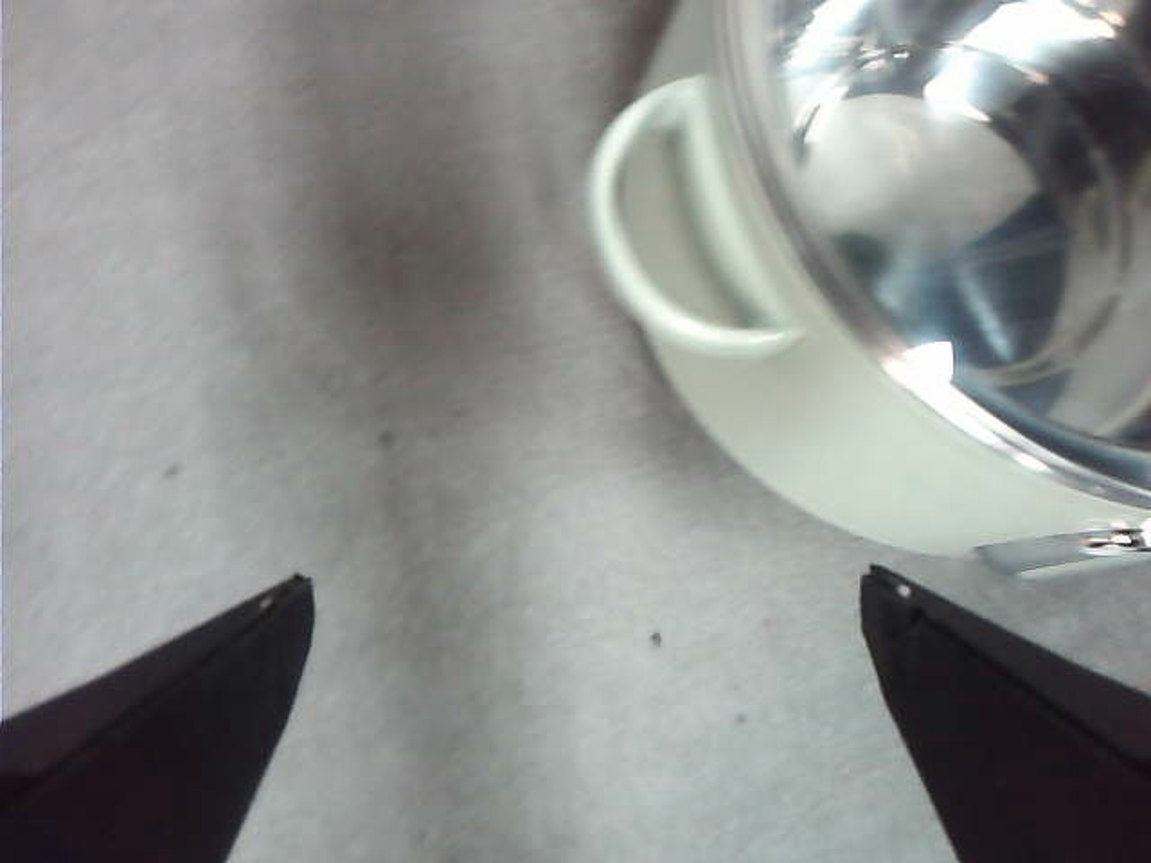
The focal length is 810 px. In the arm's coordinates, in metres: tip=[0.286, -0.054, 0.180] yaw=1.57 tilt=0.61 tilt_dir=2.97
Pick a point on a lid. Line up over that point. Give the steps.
Lid: at (948, 148)
Spot straight below the gripper: (537, 620)
Offset right in the image ≈ 0.170 m
Offset up in the image ≈ 0.191 m
Image right, in the arm's axes = (cos(yaw), sin(yaw)) = (cos(1.57), sin(1.57)) = (0.001, 1.000)
Image up, in the arm's axes = (-sin(yaw), cos(yaw)) = (-1.000, 0.001)
Move = offset right × image right + offset up × image up = 0.170 × (0.001, 1.000) + 0.191 × (-1.000, 0.001) = (-0.191, 0.170) m
Target = tip + move = (0.286, -0.054) + (-0.191, 0.170) = (0.095, 0.116) m
Length of the move = √((-0.191)² + 0.170²) = 0.256 m
Already lined up (within 0.02 m)? 0.256 ≥ 0.02, so no
